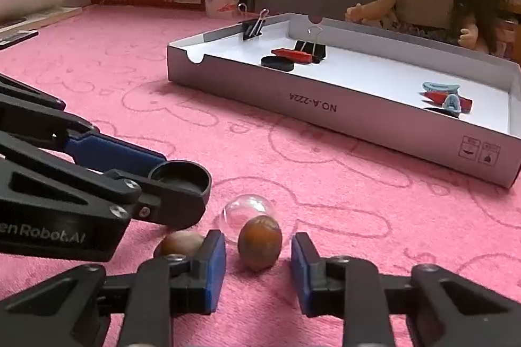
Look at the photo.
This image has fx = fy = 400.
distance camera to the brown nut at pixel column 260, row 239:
6.3 in
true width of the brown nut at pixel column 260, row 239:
0.7 in
